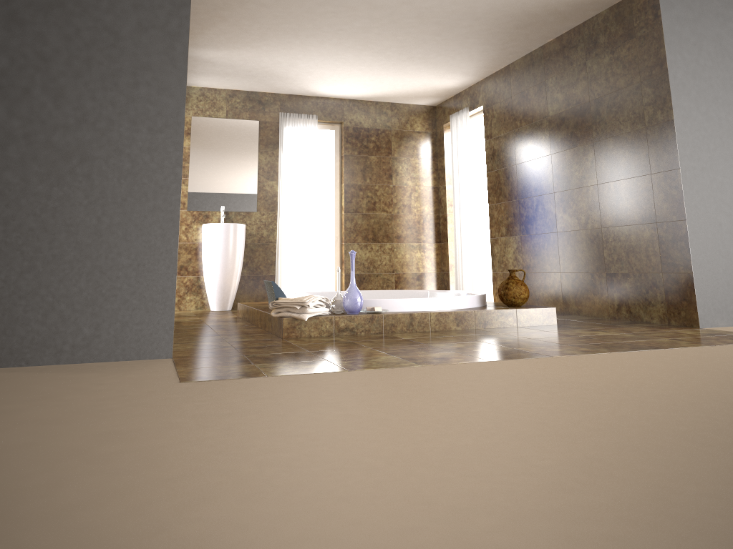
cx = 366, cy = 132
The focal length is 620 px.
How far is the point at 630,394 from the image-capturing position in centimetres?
202

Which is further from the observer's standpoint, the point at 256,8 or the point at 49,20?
the point at 256,8

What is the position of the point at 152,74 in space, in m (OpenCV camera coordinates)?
(-1.13, -0.30, 3.26)

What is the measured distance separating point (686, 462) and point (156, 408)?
147 centimetres

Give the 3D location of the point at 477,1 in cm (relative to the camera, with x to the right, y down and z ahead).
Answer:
(89, -105, 496)

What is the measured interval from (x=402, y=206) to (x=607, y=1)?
3.68m

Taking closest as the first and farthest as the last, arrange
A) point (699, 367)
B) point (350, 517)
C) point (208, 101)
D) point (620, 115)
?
point (350, 517), point (699, 367), point (620, 115), point (208, 101)

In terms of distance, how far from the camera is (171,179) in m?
3.18

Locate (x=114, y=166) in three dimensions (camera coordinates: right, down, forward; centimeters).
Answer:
(-127, 17, 310)

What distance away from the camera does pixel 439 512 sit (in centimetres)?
107

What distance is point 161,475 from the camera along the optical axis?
1.29 meters

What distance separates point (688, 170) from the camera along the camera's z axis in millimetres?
4346

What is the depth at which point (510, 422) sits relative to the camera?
1.68 metres

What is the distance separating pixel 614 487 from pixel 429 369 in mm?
1440

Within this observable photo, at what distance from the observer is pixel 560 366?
2623 mm

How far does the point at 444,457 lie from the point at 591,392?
91 centimetres

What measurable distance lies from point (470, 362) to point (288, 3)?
321 cm

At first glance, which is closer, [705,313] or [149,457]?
[149,457]

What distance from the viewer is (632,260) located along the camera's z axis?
470cm

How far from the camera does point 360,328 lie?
397 centimetres

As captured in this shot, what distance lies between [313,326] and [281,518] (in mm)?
2879

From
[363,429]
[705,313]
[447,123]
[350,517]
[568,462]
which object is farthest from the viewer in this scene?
[447,123]

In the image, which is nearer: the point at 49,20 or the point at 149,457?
the point at 149,457
